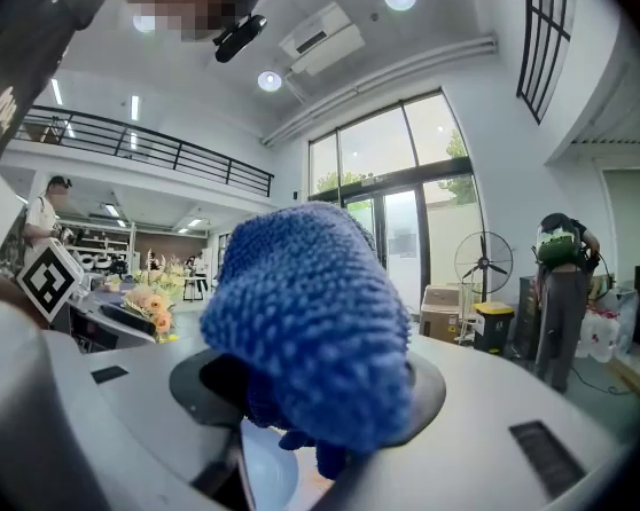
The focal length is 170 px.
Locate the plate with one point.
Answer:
[267, 476]

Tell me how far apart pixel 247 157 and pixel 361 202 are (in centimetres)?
340.9

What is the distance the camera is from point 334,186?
3805 mm

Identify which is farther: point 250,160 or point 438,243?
point 250,160

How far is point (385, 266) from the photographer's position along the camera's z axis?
3117 millimetres

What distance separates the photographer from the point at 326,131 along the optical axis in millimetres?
3890

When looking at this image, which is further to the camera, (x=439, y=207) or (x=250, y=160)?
(x=250, y=160)

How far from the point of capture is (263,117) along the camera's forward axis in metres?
4.23

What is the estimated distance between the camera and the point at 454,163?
2316 millimetres

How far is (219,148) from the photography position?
3504mm

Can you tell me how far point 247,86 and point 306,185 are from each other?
3.41 metres

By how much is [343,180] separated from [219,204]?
286.2 cm

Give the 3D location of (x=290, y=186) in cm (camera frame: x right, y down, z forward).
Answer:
(-76.1, -182.4, 428.6)

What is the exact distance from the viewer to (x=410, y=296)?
9.331ft

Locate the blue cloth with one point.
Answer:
(310, 317)

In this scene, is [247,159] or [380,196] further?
[247,159]

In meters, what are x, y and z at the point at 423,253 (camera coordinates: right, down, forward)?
(1.747, -0.005, 2.716)

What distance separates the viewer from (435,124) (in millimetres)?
2447

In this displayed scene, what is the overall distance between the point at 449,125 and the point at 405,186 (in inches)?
59.02
